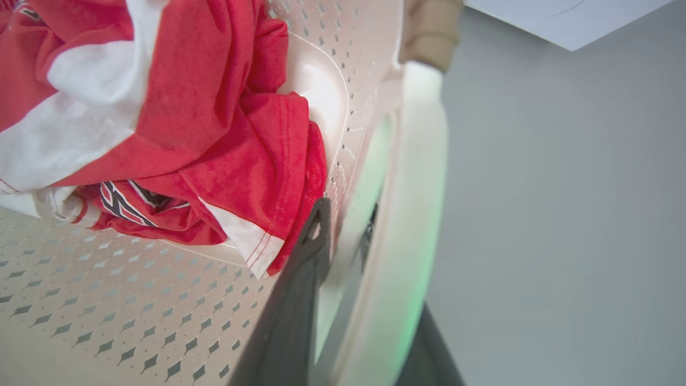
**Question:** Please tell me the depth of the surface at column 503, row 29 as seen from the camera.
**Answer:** Roughly 329 millimeters

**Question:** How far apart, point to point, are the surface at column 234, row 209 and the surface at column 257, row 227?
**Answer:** Roughly 20 millimeters

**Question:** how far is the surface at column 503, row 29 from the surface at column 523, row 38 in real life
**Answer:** Roughly 28 millimeters

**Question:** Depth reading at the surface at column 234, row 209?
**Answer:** Roughly 179 millimeters

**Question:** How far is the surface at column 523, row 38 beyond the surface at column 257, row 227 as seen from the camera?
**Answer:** Roughly 147 millimeters

